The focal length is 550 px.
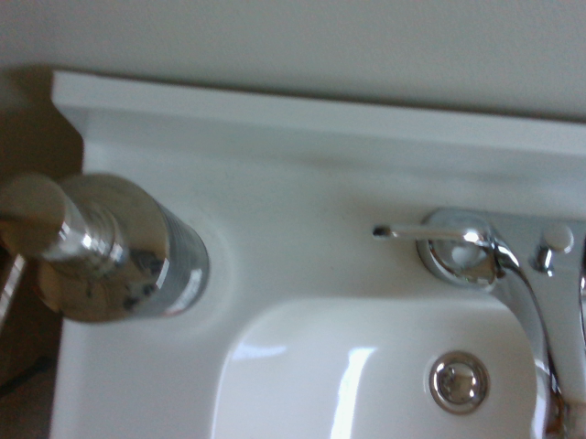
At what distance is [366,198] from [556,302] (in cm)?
13.1

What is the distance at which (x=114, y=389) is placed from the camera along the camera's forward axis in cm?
36.0

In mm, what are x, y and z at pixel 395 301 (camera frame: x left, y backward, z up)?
(-68, -376, -59)

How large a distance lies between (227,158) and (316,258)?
0.091m

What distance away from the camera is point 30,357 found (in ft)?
3.852

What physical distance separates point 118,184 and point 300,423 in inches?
8.51

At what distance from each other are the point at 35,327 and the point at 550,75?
1.160 metres

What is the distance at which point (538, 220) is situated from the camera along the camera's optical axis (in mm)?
375

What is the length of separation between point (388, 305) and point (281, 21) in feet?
0.664

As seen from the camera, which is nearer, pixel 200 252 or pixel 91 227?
pixel 91 227

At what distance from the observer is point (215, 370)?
0.363 meters

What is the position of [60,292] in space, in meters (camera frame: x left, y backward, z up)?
(0.097, -0.232, -0.032)

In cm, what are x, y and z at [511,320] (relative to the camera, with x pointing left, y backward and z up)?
(-15.0, -38.7, -7.4)

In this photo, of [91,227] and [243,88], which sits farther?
[243,88]

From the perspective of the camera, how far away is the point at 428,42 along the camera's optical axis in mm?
276

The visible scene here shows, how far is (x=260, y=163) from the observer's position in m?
0.379

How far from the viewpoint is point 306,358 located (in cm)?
37.7

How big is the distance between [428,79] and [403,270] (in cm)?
13.1

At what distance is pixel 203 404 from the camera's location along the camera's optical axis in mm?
360

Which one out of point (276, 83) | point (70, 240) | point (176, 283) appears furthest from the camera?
point (276, 83)

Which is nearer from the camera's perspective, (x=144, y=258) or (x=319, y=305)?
(x=144, y=258)

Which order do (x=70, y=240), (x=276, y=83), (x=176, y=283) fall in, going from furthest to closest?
(x=276, y=83) → (x=176, y=283) → (x=70, y=240)

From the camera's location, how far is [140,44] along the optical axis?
0.979ft
